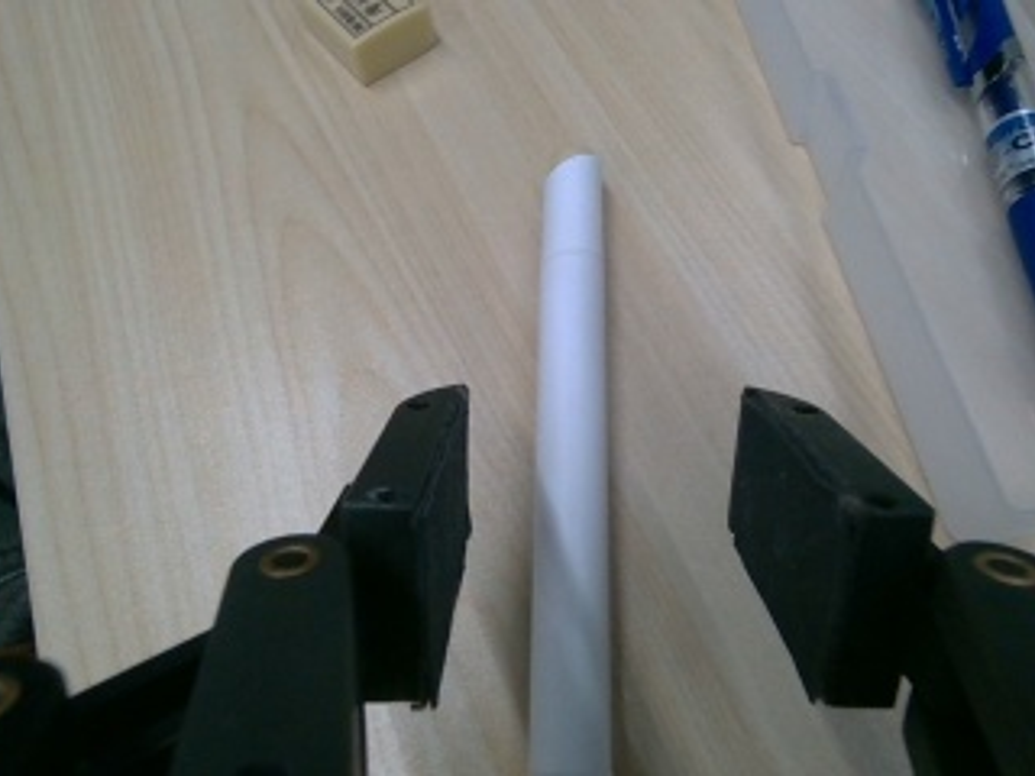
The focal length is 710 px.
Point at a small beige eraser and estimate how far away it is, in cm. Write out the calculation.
Location: (373, 33)
Opposite edges: (321, 42), (435, 42)
Apparent size = 435 - 321 = 114 px
Real size: about 2.9 cm
Depth = focal length * real size / apparent size = 710 * 2.9 / 114 = 18.1 cm
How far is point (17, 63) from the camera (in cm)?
19.3
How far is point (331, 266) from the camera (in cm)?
15.6
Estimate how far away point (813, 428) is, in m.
0.083
